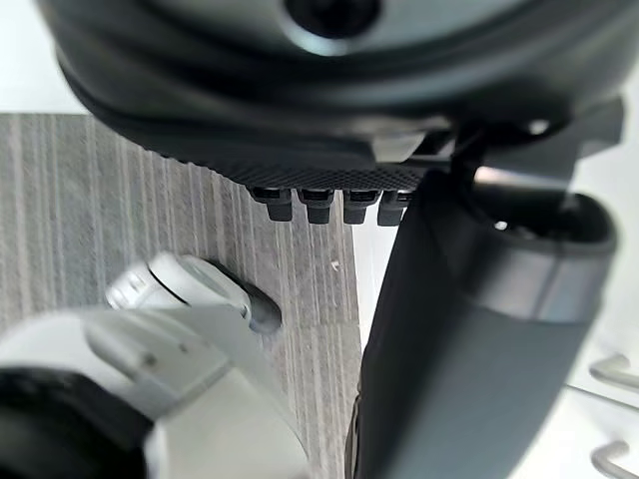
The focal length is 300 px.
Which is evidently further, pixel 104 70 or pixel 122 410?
pixel 122 410

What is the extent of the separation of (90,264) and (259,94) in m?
0.634

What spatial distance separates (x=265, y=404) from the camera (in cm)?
13.6

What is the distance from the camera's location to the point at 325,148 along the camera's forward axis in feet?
0.187

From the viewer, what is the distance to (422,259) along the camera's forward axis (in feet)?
0.169

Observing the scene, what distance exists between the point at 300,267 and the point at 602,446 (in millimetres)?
509

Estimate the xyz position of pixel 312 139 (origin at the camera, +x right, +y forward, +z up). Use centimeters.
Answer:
(-0.4, 5.5, 2.1)

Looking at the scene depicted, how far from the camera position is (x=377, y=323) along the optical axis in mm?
66

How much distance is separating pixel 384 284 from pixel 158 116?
0.055 metres

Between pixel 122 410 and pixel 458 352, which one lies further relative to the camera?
pixel 122 410

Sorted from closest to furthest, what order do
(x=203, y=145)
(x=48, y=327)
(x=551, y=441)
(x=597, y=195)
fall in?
(x=203, y=145) < (x=48, y=327) < (x=597, y=195) < (x=551, y=441)

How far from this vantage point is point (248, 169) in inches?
2.83

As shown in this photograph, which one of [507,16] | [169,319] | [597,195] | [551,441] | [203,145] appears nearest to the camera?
[507,16]

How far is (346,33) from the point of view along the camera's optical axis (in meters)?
0.043

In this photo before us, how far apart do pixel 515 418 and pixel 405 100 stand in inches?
2.12

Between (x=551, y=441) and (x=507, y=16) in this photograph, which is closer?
(x=507, y=16)

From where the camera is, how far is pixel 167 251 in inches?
22.12

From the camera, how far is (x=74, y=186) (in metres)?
0.525

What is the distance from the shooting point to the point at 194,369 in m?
0.097

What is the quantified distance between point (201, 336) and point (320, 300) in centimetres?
54.0

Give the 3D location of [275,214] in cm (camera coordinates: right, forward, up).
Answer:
(-2.5, 13.2, 1.8)

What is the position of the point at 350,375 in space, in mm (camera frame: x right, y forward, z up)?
(41, 659, -267)

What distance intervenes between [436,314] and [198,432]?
11.3cm
